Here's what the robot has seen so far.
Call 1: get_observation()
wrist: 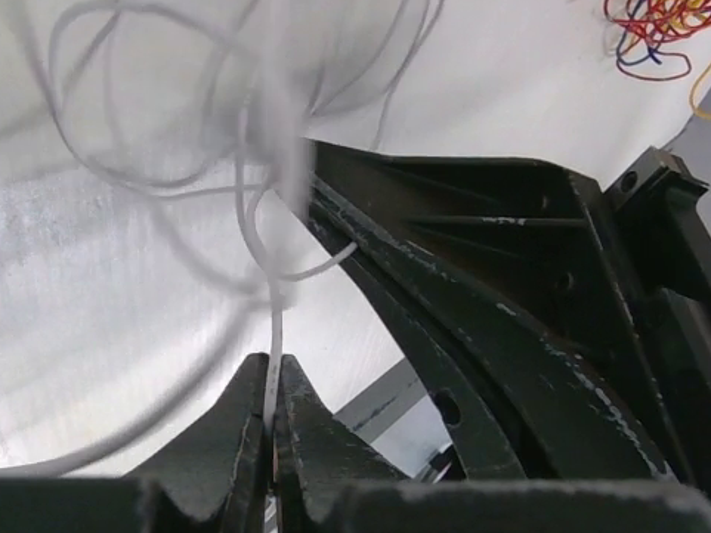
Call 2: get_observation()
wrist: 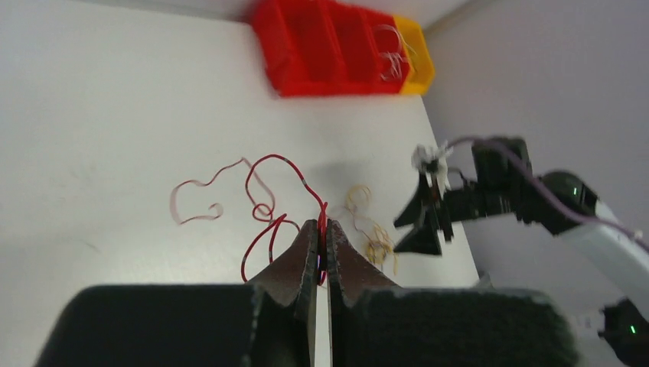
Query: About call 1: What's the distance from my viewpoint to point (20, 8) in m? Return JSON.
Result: {"answer_m": 0.101}
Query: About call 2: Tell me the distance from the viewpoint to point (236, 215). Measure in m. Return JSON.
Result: {"answer_m": 0.510}
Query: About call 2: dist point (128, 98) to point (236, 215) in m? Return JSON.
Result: {"answer_m": 0.223}
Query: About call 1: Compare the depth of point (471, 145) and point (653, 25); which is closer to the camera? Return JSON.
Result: {"answer": "point (471, 145)"}
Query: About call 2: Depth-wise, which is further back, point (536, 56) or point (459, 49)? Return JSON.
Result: {"answer": "point (459, 49)"}
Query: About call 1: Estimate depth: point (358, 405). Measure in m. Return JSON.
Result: {"answer_m": 0.437}
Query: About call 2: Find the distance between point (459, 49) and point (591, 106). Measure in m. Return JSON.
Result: {"answer_m": 0.355}
